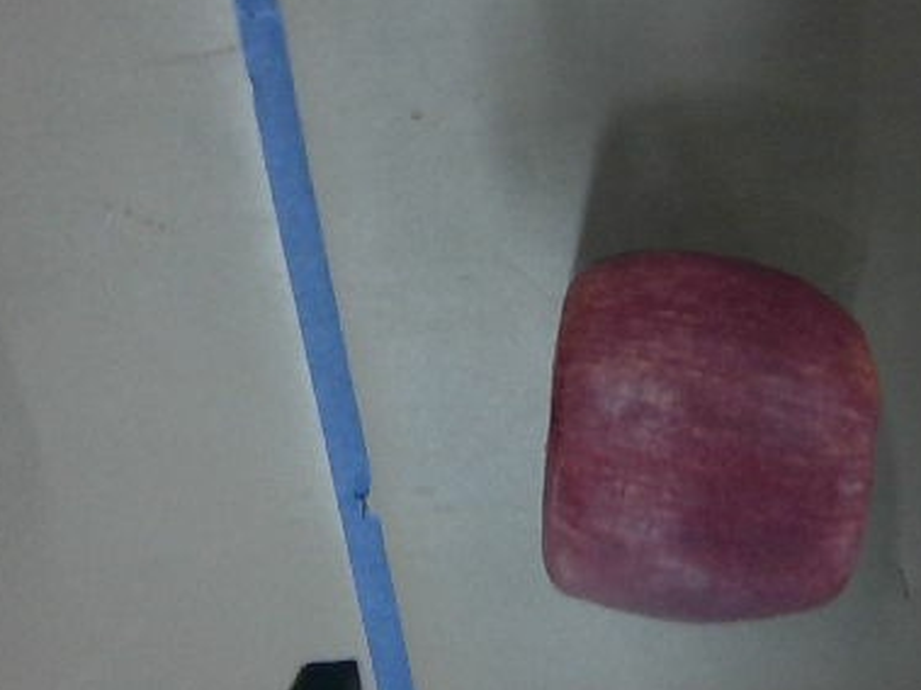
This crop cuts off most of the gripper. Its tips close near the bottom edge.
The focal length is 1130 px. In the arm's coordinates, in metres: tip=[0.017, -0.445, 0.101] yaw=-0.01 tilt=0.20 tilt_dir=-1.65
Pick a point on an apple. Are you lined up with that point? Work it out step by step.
Apple: at (715, 392)
Where the gripper would land: (683, 495)
Error right in the image ≈ 0.006 m
Error up in the image ≈ 0.017 m
Image right, in the arm's axes = (cos(yaw), sin(yaw)) = (cos(-0.01), sin(-0.01)) = (1.000, -0.010)
Image up, in the arm's axes = (-sin(yaw), cos(yaw)) = (0.010, 1.000)
Move = error right × image right + error up × image up = 0.006 × (1.000, -0.010) + 0.017 × (0.010, 1.000) = (0.006, 0.017) m
Target = tip + move = (0.017, -0.445) + (0.006, 0.017) = (0.023, -0.428) m
Length of the move = √(0.006² + 0.017²) = 0.018 m
Lined up (within 0.02 m)? 0.018 < 0.02, so yes
